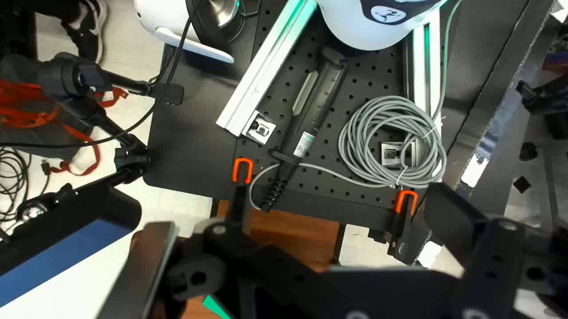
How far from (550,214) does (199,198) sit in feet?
4.440

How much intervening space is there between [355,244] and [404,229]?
84.0 centimetres

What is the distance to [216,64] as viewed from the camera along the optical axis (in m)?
0.514

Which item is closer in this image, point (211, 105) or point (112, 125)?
point (112, 125)

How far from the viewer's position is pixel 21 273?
223 millimetres

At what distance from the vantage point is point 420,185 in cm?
46.6

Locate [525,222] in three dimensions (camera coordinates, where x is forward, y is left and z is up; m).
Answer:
(1.306, -0.969, -0.252)

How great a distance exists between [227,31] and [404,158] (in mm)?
321

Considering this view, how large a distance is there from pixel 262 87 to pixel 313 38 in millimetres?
117

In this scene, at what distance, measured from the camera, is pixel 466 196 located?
0.524 m

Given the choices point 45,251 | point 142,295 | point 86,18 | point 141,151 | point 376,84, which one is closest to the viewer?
point 142,295

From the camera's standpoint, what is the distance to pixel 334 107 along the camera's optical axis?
0.513m

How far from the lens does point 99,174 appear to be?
1259 mm

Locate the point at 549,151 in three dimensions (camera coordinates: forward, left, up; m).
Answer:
(1.251, -1.019, 0.031)

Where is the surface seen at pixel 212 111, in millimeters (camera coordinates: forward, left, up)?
(521, 115, 78)

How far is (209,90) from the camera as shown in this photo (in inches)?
20.39

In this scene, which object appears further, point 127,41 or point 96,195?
point 127,41

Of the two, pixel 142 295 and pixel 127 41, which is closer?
pixel 142 295

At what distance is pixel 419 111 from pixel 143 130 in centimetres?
107.5

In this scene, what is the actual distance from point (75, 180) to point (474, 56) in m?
1.356

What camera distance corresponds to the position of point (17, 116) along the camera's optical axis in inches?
41.18

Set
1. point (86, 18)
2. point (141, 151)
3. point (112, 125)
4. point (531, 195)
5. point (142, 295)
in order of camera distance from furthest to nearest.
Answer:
point (531, 195) > point (86, 18) > point (141, 151) > point (112, 125) > point (142, 295)

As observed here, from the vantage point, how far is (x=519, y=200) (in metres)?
1.300
